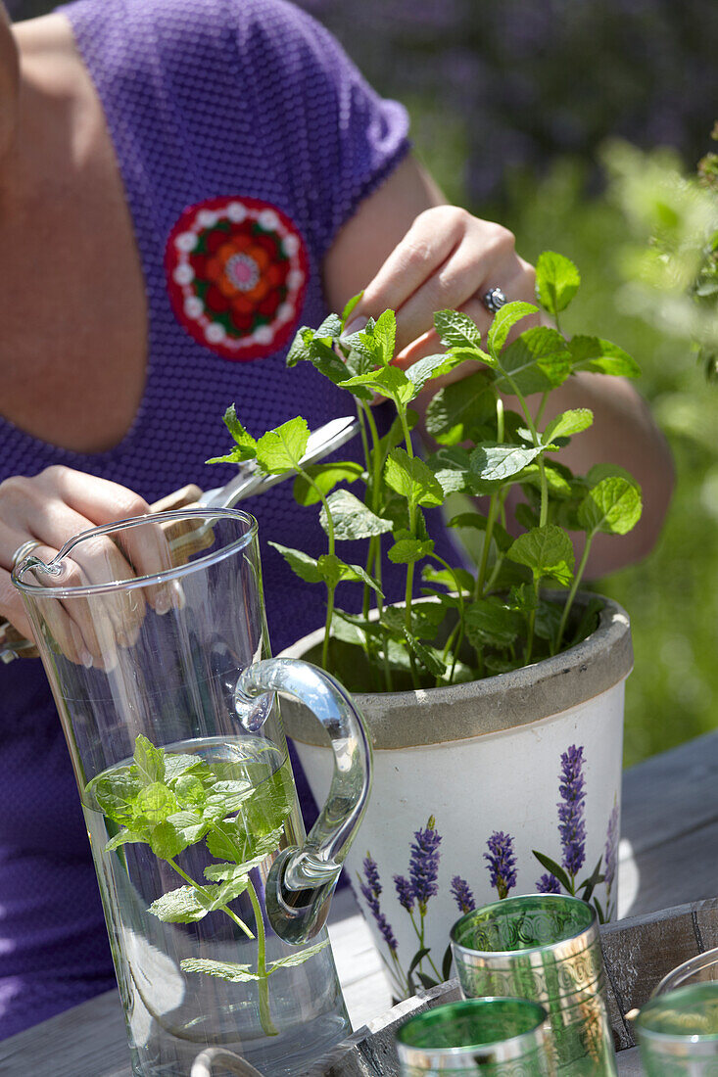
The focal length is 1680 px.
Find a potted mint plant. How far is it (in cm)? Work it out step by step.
Pixel: (477, 634)
Edges: (444, 973), (450, 311)
Apparent size = √((450 - 444)² + (973 - 311)²) = 662 px
True size ≈ 33.6 cm
Distance = focal length · true size / apparent size = 1680 · 33.6 / 662 = 85.3 cm
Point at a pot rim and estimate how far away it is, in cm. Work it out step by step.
Pixel: (485, 692)
Edges: (291, 734), (631, 660)
Apparent size = √((631 - 291)² + (734 - 660)²) = 348 px
True size ≈ 16.9 cm
Distance = focal length · true size / apparent size = 1680 · 16.9 / 348 = 81.6 cm
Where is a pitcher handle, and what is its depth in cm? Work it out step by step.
Pixel: (343, 803)
Edges: (309, 663), (314, 934)
Apparent size = √((314 - 309)² + (934 - 663)²) = 271 px
True size ≈ 12.0 cm
Distance = focal length · true size / apparent size = 1680 · 12.0 / 271 = 74.4 cm
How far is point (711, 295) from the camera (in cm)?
82.6
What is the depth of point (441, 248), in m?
0.926
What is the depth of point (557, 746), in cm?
83.7
